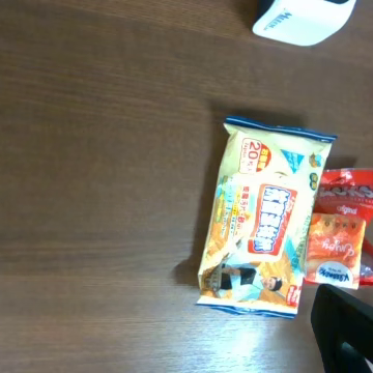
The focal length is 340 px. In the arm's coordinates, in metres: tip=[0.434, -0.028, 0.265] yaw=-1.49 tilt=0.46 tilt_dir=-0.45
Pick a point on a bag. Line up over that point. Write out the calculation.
Bag: at (261, 217)
Spot straight below the gripper: (86, 201)
Gap right in the image ≈ 0.196 m
Gap up in the image ≈ -0.018 m
Image right, in the arm's axes = (cos(yaw), sin(yaw)) = (cos(-1.49), sin(-1.49)) = (0.081, -0.997)
Image up, in the arm's axes = (-sin(yaw), cos(yaw)) = (0.997, 0.081)
Move = gap right × image right + gap up × image up = 0.196 × (0.081, -0.997) + (-0.018) × (0.997, 0.081) = (-0.002, -0.197) m
Goal = tip + move = (0.434, -0.028) + (-0.002, -0.197) = (0.432, -0.225) m
Distance to move = √((-0.002)² + (-0.197)²) = 0.197 m
Lined up already (within 0.02 m)? 0.197 ≥ 0.02, so no
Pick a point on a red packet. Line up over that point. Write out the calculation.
Red packet: at (355, 190)
Spot straight below the gripper: (86, 201)
Gap right in the image ≈ 0.327 m
Gap up in the image ≈ 0.012 m
Image right, in the arm's axes = (cos(yaw), sin(yaw)) = (cos(-1.49), sin(-1.49)) = (0.081, -0.997)
Image up, in the arm's axes = (-sin(yaw), cos(yaw)) = (0.997, 0.081)
Move = gap right × image right + gap up × image up = 0.327 × (0.081, -0.997) + 0.012 × (0.997, 0.081) = (0.038, -0.325) m
Goal = tip + move = (0.434, -0.028) + (0.038, -0.325) = (0.472, -0.353) m
Distance to move = √(0.038² + (-0.325)²) = 0.327 m
Lined up already (within 0.02 m)? 0.327 ≥ 0.02, so no
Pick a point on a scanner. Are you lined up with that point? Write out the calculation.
Scanner: at (303, 16)
Spot straight below the gripper: (86, 201)
Gap right in the image ≈ 0.217 m
Gap up in the image ≈ 0.197 m
Image right, in the arm's axes = (cos(yaw), sin(yaw)) = (cos(-1.49), sin(-1.49)) = (0.081, -0.997)
Image up, in the arm's axes = (-sin(yaw), cos(yaw)) = (0.997, 0.081)
Move = gap right × image right + gap up × image up = 0.217 × (0.081, -0.997) + 0.197 × (0.997, 0.081) = (0.214, -0.200) m
Goal = tip + move = (0.434, -0.028) + (0.214, -0.200) = (0.648, -0.228) m
Distance to move = √(0.214² + (-0.200)²) = 0.293 m
Lined up (within 0.02 m)? 0.293 ≥ 0.02, so no
